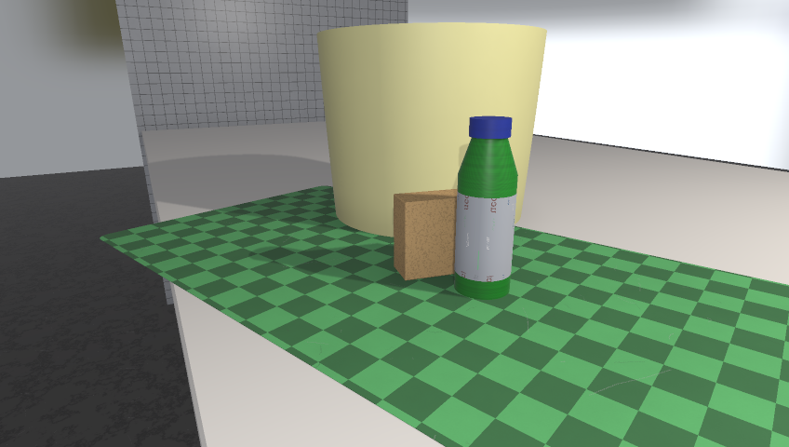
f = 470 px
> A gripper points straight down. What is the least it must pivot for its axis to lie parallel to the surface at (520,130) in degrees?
About 3°.
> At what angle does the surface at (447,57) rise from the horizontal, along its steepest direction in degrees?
About 87°.
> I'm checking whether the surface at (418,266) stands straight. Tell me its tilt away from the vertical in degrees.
About 0°.
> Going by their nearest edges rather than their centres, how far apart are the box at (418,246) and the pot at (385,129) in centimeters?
About 4.9 centimetres.
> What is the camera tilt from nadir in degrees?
About 72°.
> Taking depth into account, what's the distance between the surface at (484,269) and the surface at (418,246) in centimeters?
About 6.1 centimetres.
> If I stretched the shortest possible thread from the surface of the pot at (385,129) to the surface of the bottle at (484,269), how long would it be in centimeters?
About 8.9 centimetres.
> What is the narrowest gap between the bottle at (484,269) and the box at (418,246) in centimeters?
About 0.8 centimetres.
